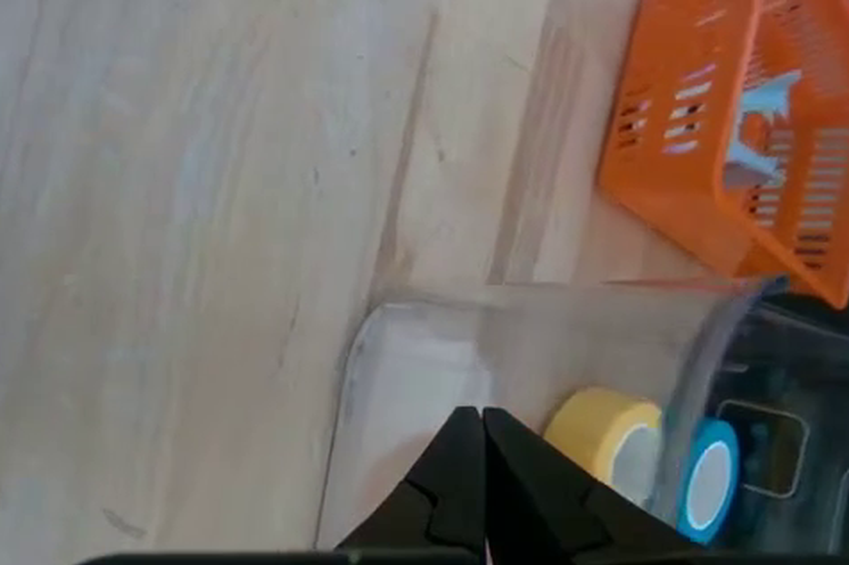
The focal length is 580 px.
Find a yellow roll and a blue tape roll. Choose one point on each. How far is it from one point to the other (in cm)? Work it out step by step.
Yellow roll: pixel (603, 430), depth ≈ 21.6 cm
Blue tape roll: pixel (710, 482), depth ≈ 27.0 cm
Offset across the image ≈ 7.6 cm
Depth offset = 27.0 - 21.6 = 5.4 cm
Straight-line distance = √(offset across the image² + depth offset²) = √(7.6² + 5.4²) = 9.3 cm
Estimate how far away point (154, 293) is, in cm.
13.7
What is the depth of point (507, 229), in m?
0.209
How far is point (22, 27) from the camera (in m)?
0.115
